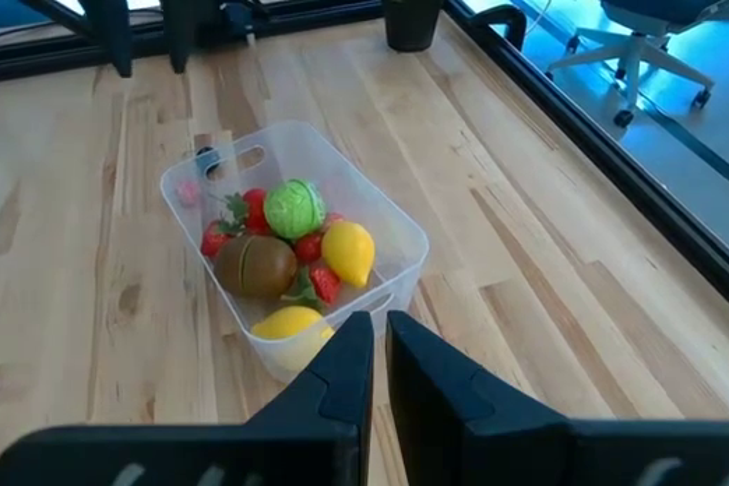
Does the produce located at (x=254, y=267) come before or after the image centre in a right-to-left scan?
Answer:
after
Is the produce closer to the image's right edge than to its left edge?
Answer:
no
